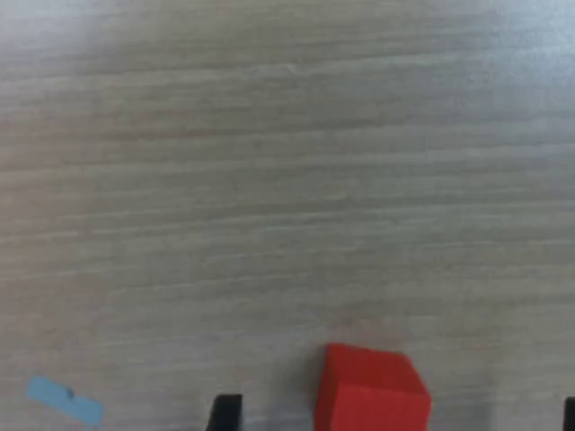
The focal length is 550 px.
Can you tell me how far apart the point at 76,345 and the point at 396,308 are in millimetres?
95

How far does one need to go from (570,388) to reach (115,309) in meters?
0.141

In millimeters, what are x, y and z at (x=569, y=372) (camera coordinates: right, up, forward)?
(87, -48, 172)

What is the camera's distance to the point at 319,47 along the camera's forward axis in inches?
5.94

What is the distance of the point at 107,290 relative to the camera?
0.524 ft

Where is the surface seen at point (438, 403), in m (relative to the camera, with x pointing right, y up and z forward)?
(0.047, -0.058, 0.171)

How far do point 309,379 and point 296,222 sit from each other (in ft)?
0.160

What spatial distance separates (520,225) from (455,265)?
0.022 metres

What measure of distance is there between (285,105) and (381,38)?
3.2 cm

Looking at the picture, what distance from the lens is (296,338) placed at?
0.165 meters

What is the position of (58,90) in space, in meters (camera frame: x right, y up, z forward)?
(-0.061, 0.034, 0.149)

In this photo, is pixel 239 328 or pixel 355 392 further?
pixel 239 328

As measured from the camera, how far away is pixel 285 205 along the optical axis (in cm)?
15.8

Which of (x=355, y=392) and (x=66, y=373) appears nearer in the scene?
(x=355, y=392)

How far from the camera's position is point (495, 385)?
0.562 ft

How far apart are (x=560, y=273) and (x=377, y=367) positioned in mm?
63

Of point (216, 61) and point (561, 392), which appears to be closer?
point (216, 61)

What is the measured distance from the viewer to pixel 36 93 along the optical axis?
149 mm

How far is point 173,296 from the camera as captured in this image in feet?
0.528

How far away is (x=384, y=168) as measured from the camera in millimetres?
158

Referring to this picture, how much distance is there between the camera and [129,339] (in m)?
0.163
